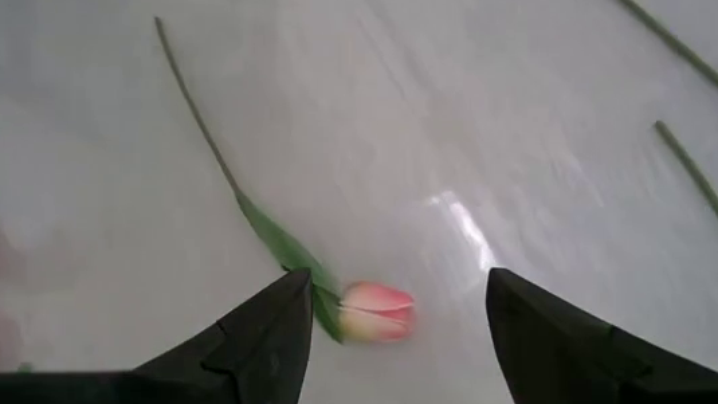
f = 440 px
Depth estimate for the pink tulip at pixel <376, 312>, please. (in centimetres) Format: JSON
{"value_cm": 24.9}

What distance is the surface at <529, 387> from the camera at in centimetres? Format: JSON
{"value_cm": 8.3}

How far does the surface at <267, 232> lie from the point of view of this shot in centimetres? Format: JSON
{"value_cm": 29.9}

Please tell me the depth of the surface at <83, 118> as seen from the camera. (in centimetres) Format: JSON
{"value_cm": 34.8}

